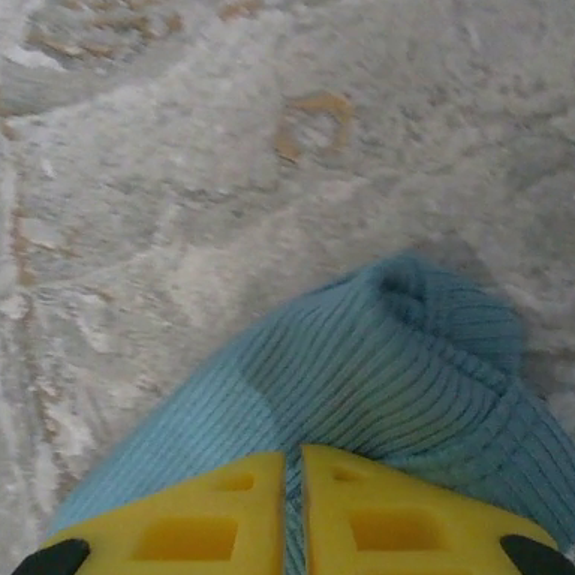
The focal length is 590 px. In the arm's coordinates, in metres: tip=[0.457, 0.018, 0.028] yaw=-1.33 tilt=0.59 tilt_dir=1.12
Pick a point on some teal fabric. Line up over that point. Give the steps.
Teal fabric: pixel (391, 366)
Going straight down, the gripper lands at: (322, 451)
Error right in the picture ≈ 0.015 m
Error up in the picture ≈ 0.020 m
Picture right, in the arm's axes = (cos(yaw), sin(yaw)) = (cos(-1.33), sin(-1.33)) = (0.238, -0.971)
Picture up, in the arm's axes = (-sin(yaw), cos(yaw)) = (0.971, 0.238)
Move = error right × picture right + error up × picture up = 0.015 × (0.238, -0.971) + 0.020 × (0.971, 0.238) = (0.023, -0.010) m
New position = tip + move = (0.457, 0.018) + (0.023, -0.010) = (0.480, 0.008) m
Length of the move = √(0.023² + (-0.010)²) = 0.025 m
Lined up to begin with (within 0.02 m)? 0.025 ≥ 0.02, so no
